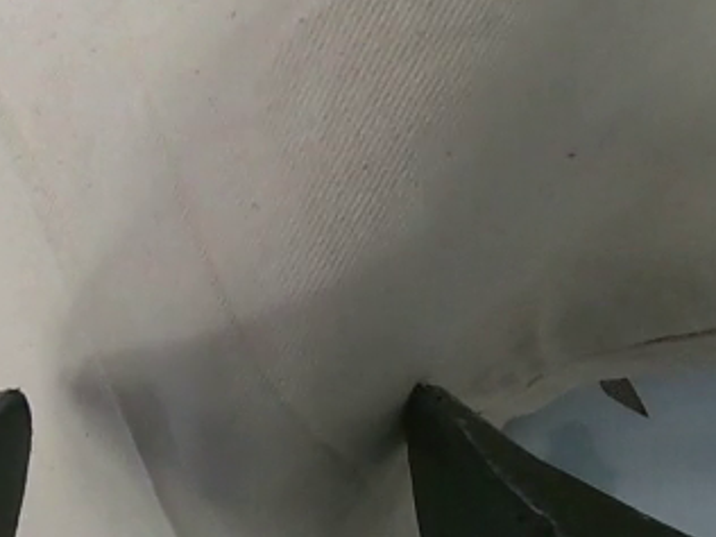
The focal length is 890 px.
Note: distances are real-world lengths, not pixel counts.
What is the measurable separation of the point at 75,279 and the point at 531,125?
7.4 cm

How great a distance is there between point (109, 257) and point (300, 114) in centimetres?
4.1

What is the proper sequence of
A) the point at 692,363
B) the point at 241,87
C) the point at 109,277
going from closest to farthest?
the point at 241,87 < the point at 109,277 < the point at 692,363

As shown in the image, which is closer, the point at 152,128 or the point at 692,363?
the point at 152,128

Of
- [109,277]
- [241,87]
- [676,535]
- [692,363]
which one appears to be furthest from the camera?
[692,363]

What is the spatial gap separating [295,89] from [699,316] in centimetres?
8.0

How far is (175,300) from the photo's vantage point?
0.13 metres

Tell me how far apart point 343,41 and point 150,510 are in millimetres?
86

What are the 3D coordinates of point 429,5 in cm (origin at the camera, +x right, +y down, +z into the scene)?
(0.8, -3.2, 10.7)

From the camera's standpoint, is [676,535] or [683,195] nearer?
[676,535]

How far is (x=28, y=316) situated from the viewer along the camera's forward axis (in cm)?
15.0

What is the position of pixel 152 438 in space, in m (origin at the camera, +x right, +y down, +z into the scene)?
(-0.033, 0.028, 0.141)

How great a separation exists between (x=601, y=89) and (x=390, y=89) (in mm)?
33

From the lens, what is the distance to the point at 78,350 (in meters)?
0.14

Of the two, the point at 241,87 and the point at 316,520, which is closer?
the point at 241,87

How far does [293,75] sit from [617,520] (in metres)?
0.06

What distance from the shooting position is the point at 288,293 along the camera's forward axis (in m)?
0.12

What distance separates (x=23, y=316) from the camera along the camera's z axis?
151 millimetres

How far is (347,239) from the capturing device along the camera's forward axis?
12.0 centimetres

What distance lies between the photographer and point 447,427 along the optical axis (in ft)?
0.41

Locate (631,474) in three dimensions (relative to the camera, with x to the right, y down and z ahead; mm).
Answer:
(51, 39, 173)

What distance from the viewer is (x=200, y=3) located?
0.11 meters

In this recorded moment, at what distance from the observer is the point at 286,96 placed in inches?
4.45
